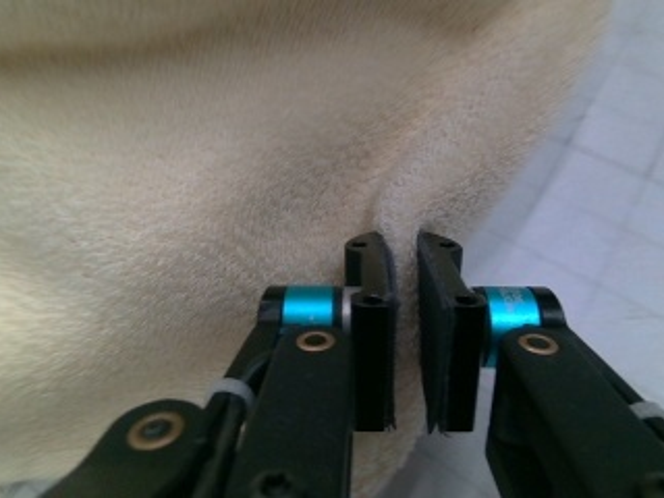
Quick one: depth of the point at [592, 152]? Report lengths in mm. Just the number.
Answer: 135
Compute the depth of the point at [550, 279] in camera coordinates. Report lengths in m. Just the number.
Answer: 0.120
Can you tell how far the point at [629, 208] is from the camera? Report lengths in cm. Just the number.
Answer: 12.5
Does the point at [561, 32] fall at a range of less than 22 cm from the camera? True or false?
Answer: True.
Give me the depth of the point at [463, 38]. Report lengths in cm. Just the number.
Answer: 14.3
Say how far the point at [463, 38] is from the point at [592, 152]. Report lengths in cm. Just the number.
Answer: 5.5
